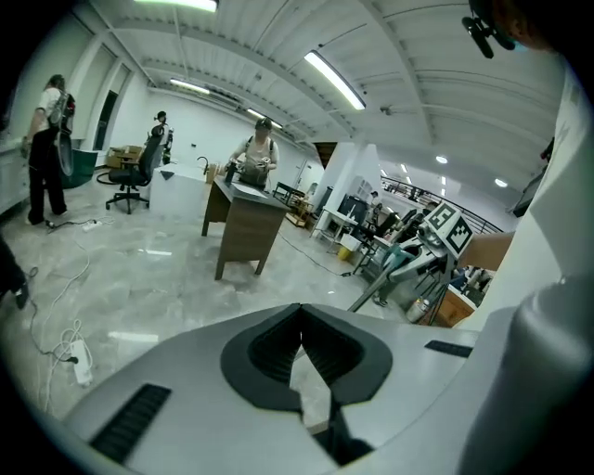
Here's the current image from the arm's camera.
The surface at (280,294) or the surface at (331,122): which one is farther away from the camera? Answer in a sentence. The surface at (331,122) sits farther back.
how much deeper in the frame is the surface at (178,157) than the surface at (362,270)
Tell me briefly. Approximately 2.7 feet.
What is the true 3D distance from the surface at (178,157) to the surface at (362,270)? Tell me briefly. About 20.4 feet.
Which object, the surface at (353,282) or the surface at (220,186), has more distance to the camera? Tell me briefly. the surface at (353,282)
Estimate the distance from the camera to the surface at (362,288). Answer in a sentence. I'd say 6.7 feet.
